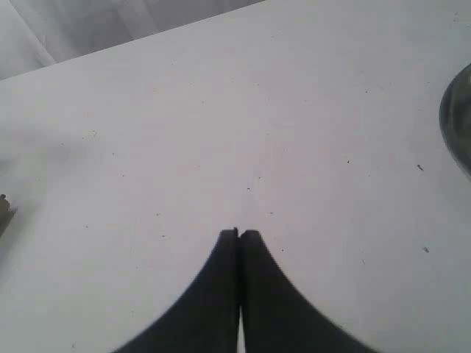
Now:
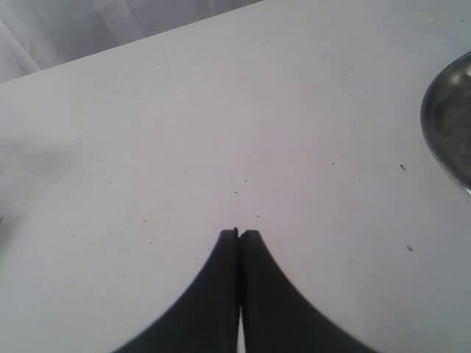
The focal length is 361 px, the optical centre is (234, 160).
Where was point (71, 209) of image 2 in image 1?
[83, 201]
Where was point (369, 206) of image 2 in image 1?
[384, 206]
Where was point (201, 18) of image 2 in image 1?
[215, 13]
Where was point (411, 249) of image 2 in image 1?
[426, 251]
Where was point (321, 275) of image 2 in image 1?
[333, 275]
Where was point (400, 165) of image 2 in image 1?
[417, 165]
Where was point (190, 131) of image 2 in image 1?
[202, 126]
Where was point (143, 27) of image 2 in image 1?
[157, 22]
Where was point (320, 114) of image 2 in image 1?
[335, 112]
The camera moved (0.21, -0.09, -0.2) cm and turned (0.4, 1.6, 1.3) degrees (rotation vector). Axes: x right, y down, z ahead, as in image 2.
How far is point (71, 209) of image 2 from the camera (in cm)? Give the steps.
In image 1: (83, 201)
Lens distortion: small
With the camera's turn undone = (83, 201) rotated by (-0.4, -1.6, -1.3) degrees = (72, 208)
Shift in x = 72 - 71 = 1 px, too small to triangulate
Depth ≈ 38.6 cm
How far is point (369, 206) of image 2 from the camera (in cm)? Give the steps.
In image 1: (384, 206)
Lens distortion: small
With the camera's turn undone = (384, 206) rotated by (-0.4, -1.6, -1.3) degrees = (373, 205)
Shift in x = 373 - 369 = 4 px, too small to triangulate
Depth ≈ 28.0 cm
